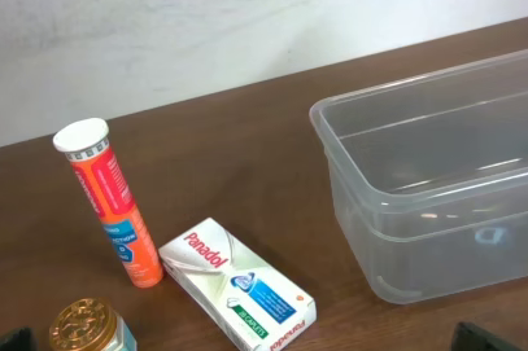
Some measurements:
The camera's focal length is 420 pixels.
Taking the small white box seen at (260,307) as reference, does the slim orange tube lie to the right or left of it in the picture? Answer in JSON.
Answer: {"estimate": "left"}
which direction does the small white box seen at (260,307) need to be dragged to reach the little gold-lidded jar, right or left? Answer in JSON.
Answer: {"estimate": "left"}
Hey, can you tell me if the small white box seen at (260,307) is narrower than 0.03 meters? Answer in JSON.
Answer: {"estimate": false}
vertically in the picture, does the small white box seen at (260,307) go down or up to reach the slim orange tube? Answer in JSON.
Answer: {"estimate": "up"}
